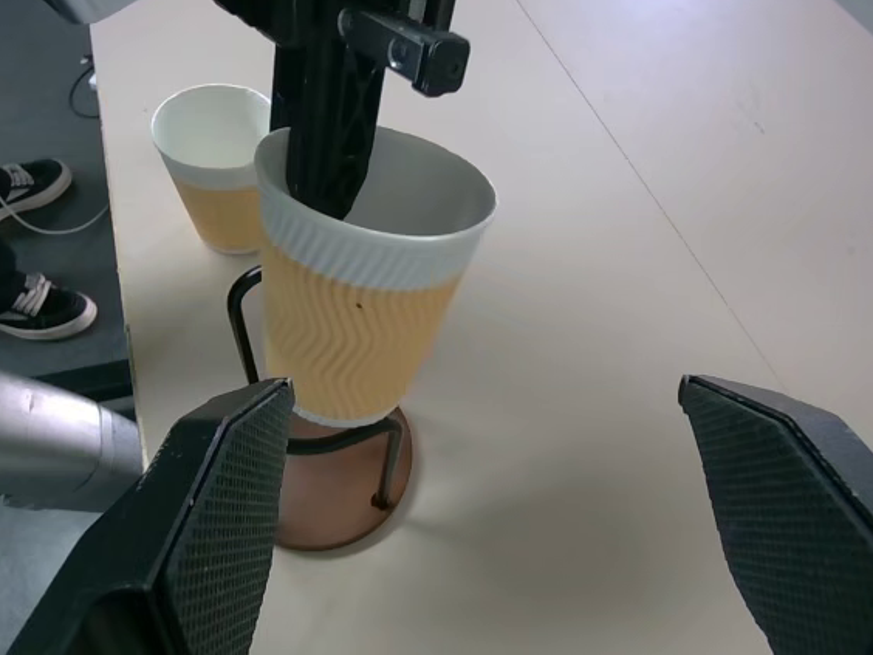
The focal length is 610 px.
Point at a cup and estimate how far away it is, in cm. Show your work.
Pixel: (208, 127)
Edges: (201, 238), (213, 84)
Apparent span = sqrt((213 - 201)^2 + (238 - 84)^2) = 154 px
Real span: about 9.6 cm
Distance from the camera = focal length * real span / apparent span = 610 * 9.6 / 154 = 38.0 cm
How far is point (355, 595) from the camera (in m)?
0.309
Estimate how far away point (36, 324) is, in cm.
116.9
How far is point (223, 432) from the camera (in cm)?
7.5
